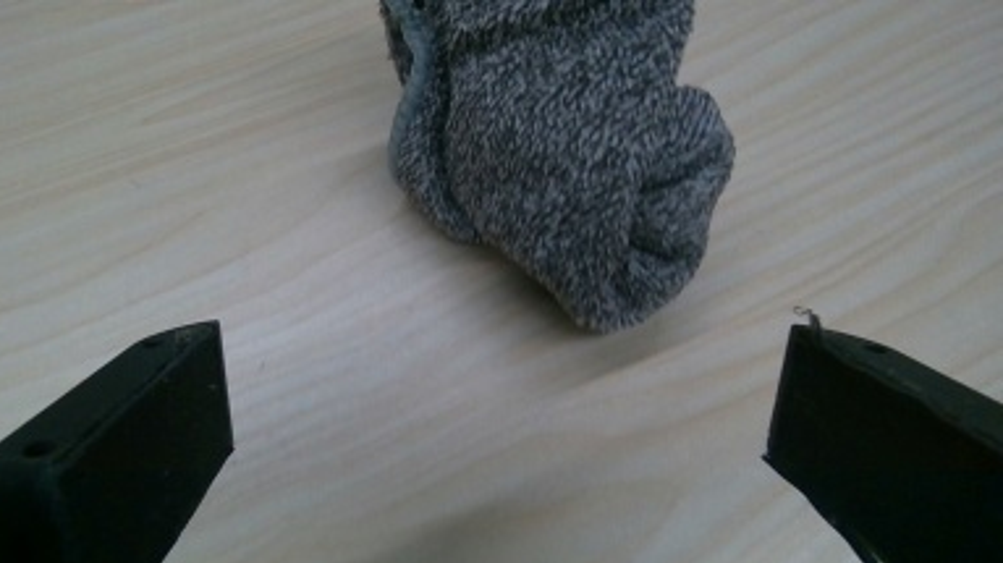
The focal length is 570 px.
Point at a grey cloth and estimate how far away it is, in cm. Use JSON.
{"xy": [561, 155], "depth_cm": 13.2}
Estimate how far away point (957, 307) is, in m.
0.17
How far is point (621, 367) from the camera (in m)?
0.16
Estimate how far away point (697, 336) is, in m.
0.17
